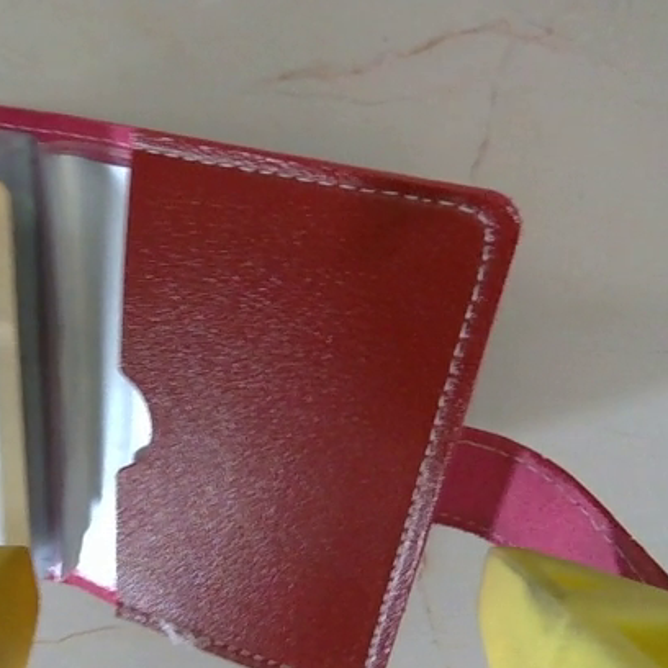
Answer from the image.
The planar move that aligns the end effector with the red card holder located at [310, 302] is 0.8 centimetres right and 3.4 centimetres up.
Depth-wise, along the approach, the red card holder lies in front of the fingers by 2.5 centimetres.
